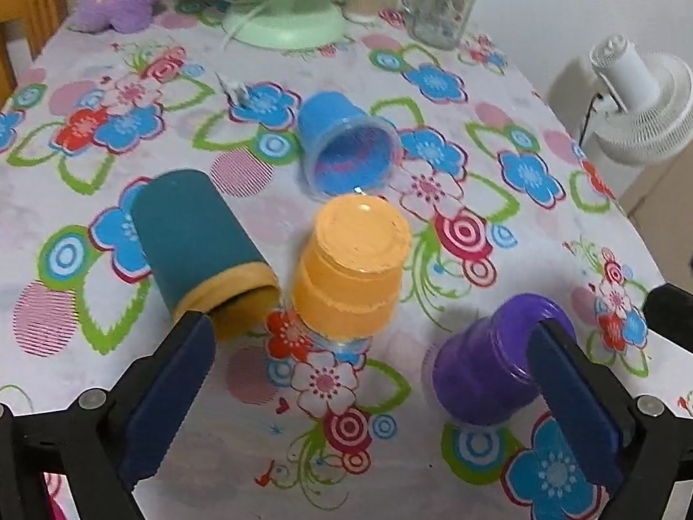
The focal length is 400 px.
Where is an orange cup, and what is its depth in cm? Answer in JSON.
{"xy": [350, 267], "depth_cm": 19.8}
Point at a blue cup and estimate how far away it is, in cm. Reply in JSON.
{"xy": [350, 148], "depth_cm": 36.3}
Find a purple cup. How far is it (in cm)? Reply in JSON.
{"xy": [481, 380], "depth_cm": 19.9}
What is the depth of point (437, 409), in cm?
23.3
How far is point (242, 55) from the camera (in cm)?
45.1
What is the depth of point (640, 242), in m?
0.385
